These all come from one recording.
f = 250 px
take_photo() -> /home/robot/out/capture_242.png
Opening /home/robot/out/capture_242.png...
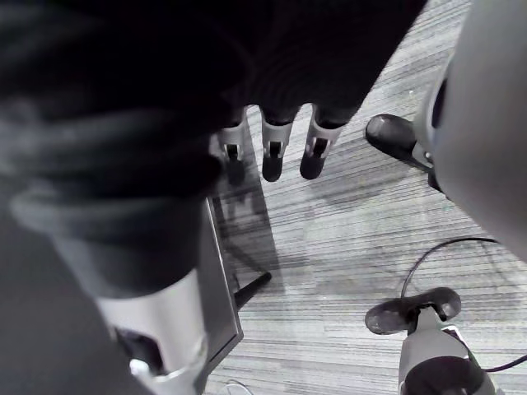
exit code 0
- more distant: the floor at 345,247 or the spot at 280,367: the spot at 280,367
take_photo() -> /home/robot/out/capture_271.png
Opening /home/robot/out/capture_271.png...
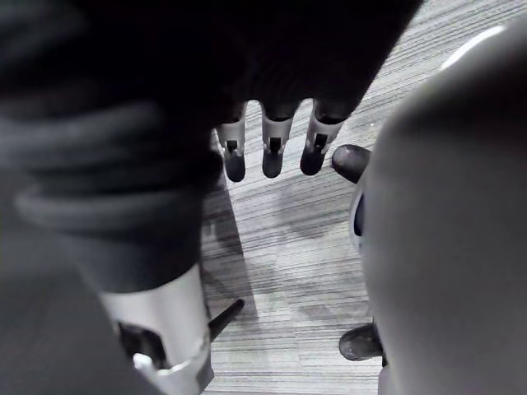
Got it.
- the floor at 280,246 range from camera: 62.5 cm
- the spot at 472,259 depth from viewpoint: 10.9 cm
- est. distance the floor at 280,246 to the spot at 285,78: 57.7 cm
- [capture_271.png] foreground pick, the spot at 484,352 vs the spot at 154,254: the spot at 154,254
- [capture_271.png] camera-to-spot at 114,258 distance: 6.1 cm
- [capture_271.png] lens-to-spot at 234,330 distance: 70.0 cm
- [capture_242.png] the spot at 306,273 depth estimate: 66.7 cm
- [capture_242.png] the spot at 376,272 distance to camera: 58.8 cm
